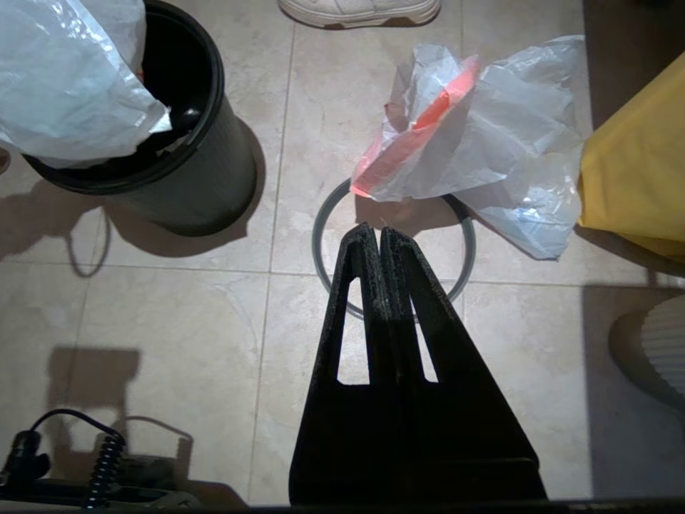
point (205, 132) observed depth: 51.7 cm
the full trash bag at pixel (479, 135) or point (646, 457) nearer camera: the full trash bag at pixel (479, 135)
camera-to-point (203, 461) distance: 68.0 cm
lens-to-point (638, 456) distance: 63.7 cm
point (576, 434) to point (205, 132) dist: 64.0 cm
